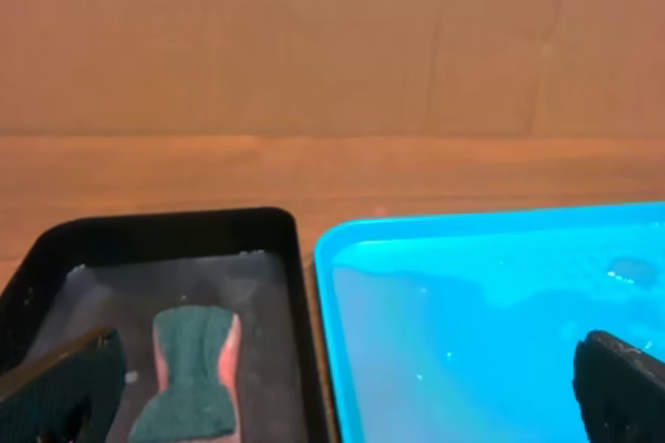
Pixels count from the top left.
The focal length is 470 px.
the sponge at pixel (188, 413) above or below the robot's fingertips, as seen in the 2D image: below
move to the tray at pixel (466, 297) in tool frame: 8.7 cm to the right, 15.9 cm down, 20.9 cm forward
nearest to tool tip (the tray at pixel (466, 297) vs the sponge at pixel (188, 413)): sponge
